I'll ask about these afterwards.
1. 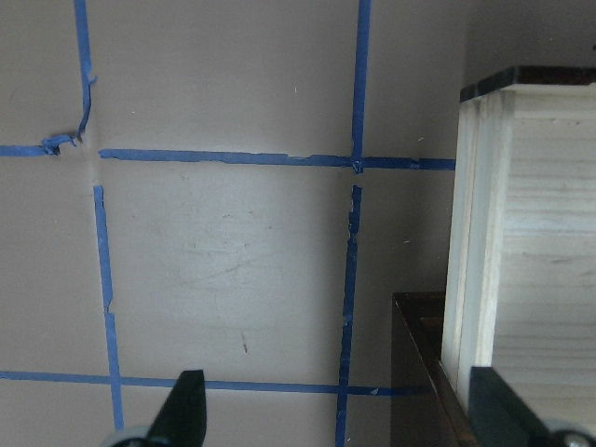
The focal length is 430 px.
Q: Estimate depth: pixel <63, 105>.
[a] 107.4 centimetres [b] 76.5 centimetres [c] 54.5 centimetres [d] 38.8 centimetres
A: [d]
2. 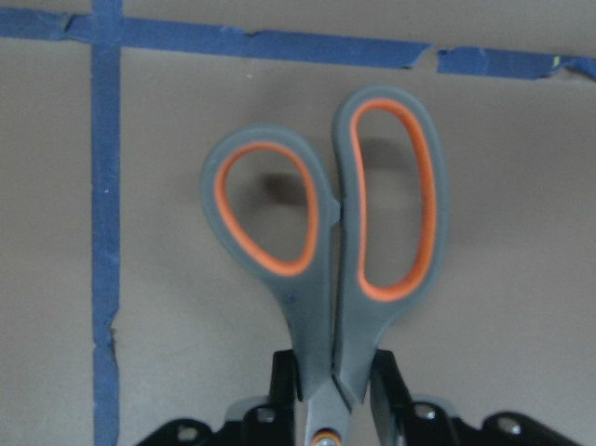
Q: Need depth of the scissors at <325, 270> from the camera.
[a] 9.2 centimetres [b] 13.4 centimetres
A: [b]
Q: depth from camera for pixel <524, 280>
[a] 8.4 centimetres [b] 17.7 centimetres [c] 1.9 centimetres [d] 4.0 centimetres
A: [b]
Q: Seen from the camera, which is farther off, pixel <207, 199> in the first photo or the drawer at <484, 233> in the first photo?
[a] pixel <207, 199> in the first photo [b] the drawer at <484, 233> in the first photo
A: [a]
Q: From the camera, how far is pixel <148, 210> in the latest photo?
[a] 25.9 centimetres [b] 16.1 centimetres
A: [b]
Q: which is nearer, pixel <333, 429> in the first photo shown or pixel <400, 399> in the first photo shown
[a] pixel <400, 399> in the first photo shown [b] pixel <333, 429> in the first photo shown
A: [a]
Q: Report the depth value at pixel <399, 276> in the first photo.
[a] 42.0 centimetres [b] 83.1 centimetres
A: [a]
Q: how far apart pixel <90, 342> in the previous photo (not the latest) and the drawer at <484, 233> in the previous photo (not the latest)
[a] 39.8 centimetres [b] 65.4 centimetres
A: [a]
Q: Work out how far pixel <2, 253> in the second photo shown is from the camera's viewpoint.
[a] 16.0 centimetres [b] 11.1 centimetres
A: [a]
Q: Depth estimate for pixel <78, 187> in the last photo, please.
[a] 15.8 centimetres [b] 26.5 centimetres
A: [a]
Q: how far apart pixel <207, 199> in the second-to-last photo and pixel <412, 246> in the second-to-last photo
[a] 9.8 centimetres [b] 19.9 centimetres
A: [b]
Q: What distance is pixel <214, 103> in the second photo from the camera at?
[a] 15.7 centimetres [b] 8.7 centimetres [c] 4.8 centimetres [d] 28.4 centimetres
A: [a]
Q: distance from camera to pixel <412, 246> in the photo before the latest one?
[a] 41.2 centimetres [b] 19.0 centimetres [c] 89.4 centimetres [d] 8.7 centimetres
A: [a]
